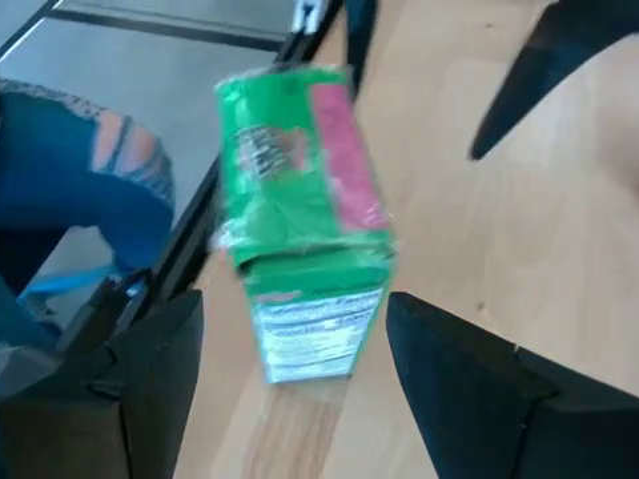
how far should the hand go to the side and up or down to be in front of the box at column 306, row 234
I need it in millimetres. Reply in plain English.
Aligning the claw with the box at column 306, row 234 in the end effector's frame takes 2 millimetres right and 18 millimetres up.
If we only count the gripper's forward direction, how far is the box at column 306, row 234 from the fingertips (millimetres)? Reply in plain English.
The box at column 306, row 234 lies ahead of the gripper tips, along the gripper axis, by 6 millimetres.
